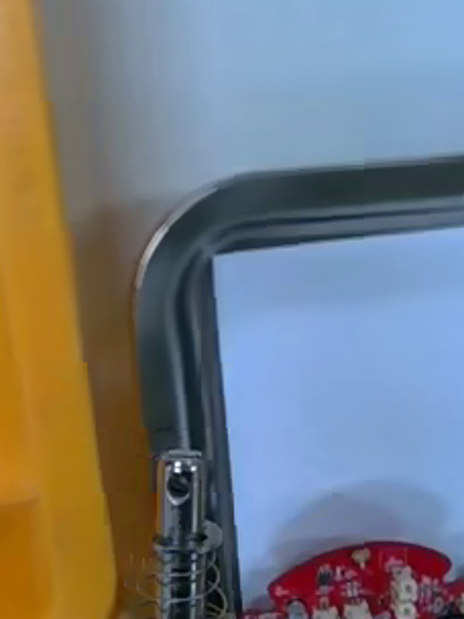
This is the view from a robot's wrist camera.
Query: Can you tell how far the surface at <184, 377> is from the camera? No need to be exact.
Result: Roughly 0.25m from the viewpoint.
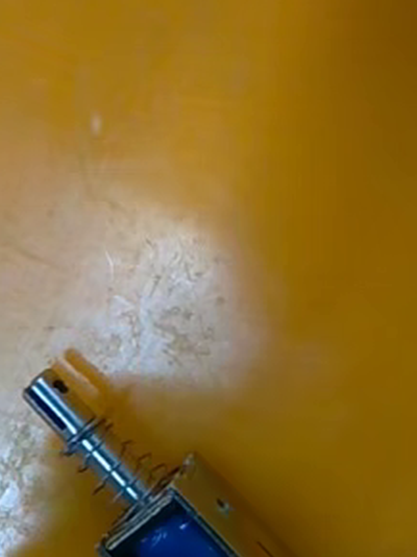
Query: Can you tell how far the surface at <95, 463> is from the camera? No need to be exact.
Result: Roughly 0.10m from the viewpoint.
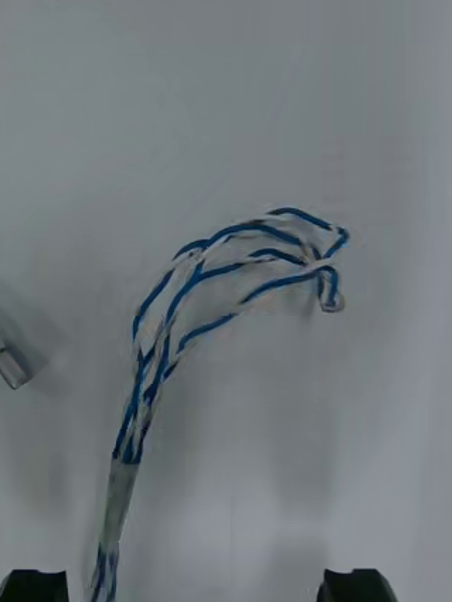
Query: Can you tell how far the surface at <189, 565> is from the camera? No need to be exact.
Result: Roughly 0.12m from the viewpoint.
